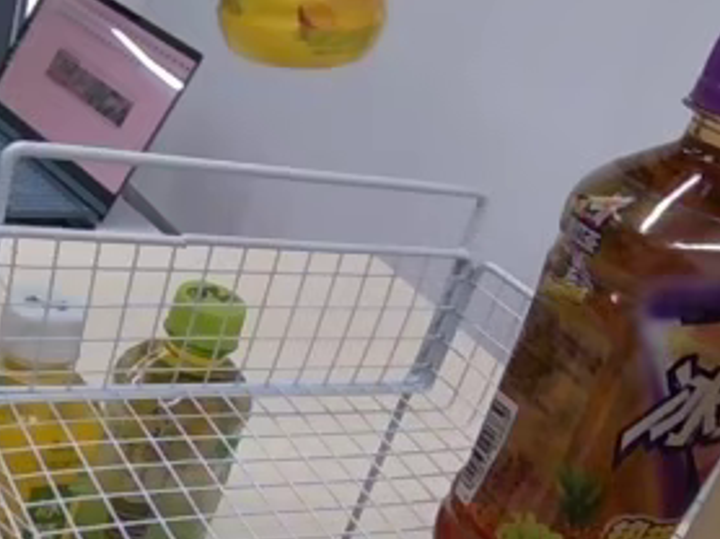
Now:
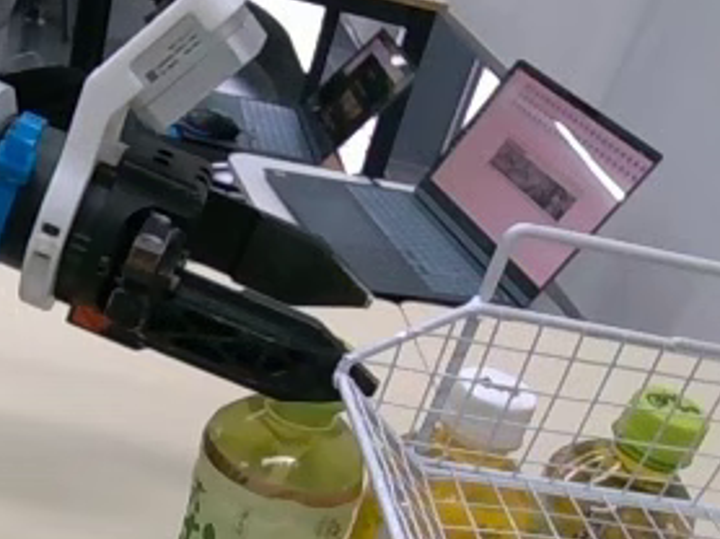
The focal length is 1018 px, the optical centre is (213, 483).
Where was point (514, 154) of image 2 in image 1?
[68, 63]
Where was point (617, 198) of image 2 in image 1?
[170, 100]
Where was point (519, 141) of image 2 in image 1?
[70, 49]
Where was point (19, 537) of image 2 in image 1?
out of view
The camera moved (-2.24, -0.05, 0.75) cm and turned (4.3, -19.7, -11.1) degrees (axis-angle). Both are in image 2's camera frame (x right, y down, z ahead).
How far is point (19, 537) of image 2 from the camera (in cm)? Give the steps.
In image 1: out of view, so can't triangulate
Depth by eye ~ 44.8 cm
